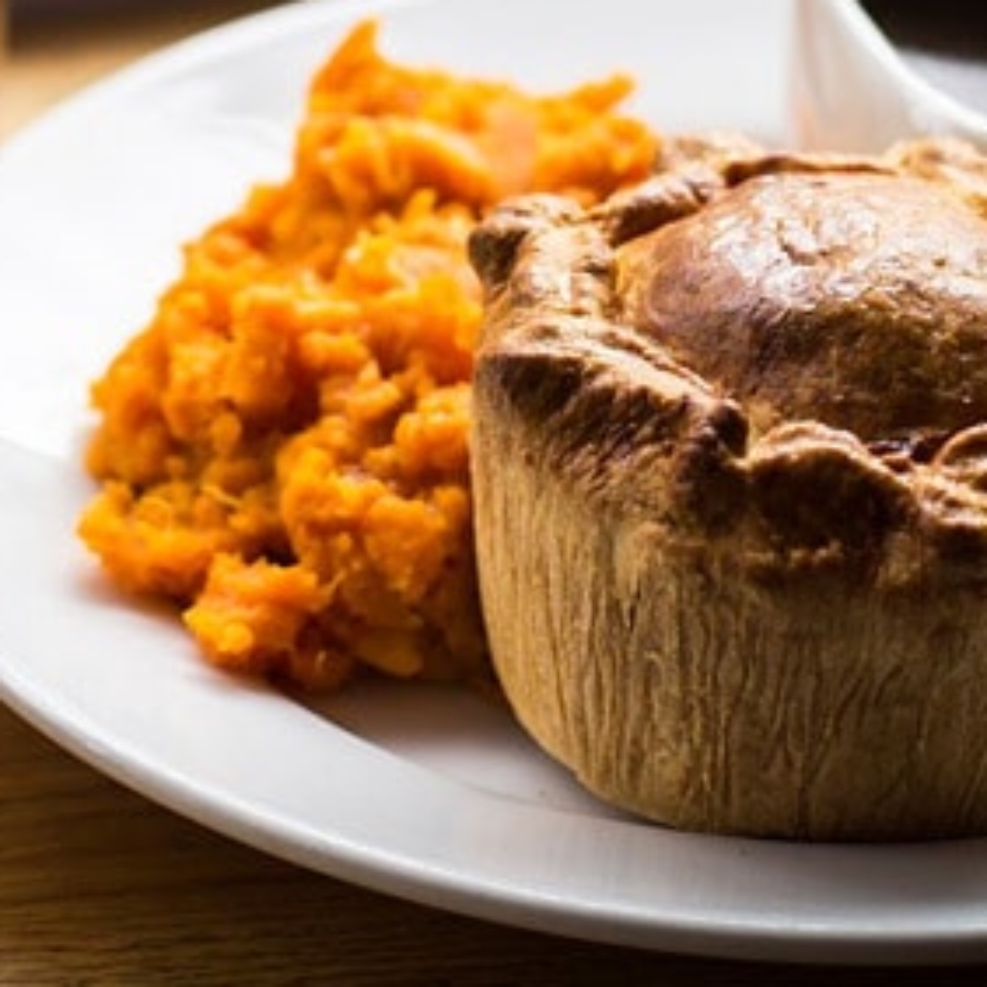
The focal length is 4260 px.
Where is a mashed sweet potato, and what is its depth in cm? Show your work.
Pixel: (334, 376)
Edges: (215, 663), (467, 82)
Size in pixels = sqrt((467 - 215)^2 + (663 - 82)^2) = 633 px
Actual size ≈ 9.2 cm
Depth = focal length * actual size / size in pixels = 4260 * 9.2 / 633 = 61.9 cm
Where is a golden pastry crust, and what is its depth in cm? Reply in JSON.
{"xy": [831, 484], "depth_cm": 54.7}
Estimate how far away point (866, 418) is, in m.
0.561
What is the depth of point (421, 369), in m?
0.617
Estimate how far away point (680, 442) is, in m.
0.552
